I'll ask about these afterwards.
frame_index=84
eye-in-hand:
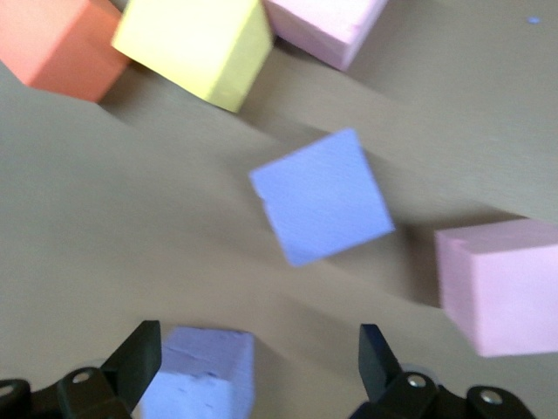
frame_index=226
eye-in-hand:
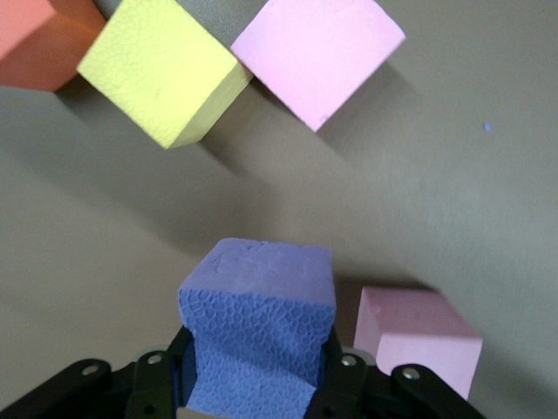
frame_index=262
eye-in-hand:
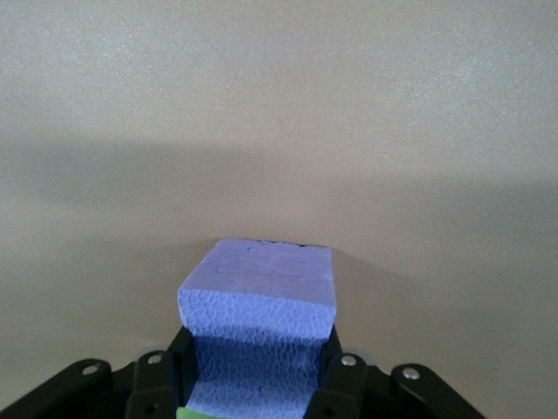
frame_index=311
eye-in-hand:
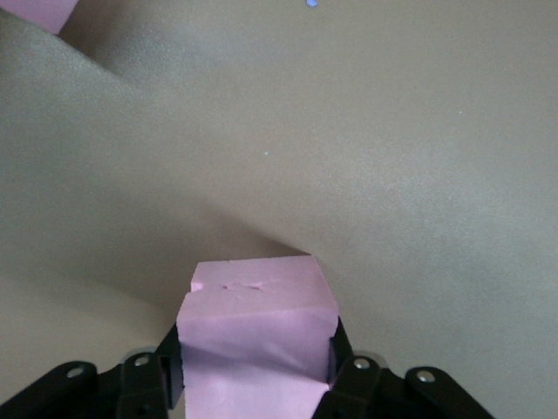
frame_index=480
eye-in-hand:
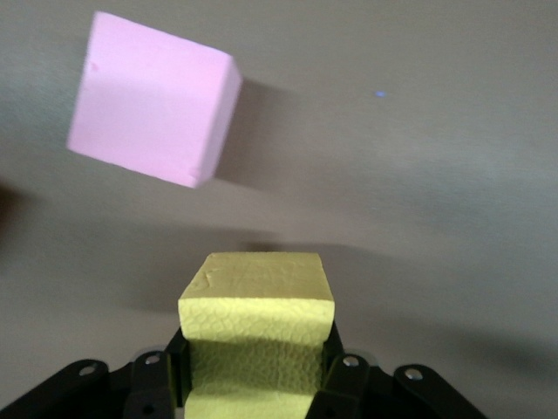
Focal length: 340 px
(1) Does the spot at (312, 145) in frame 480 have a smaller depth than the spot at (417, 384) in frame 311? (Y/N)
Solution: N
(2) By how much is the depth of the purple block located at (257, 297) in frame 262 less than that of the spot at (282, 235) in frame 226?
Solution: 130 mm
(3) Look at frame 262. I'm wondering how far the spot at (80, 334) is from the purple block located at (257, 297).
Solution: 144 mm
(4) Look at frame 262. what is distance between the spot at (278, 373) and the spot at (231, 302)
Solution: 35 mm
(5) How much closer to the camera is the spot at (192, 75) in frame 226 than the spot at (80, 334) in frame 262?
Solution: 35 mm
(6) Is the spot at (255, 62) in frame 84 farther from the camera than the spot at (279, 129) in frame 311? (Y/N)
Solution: Y
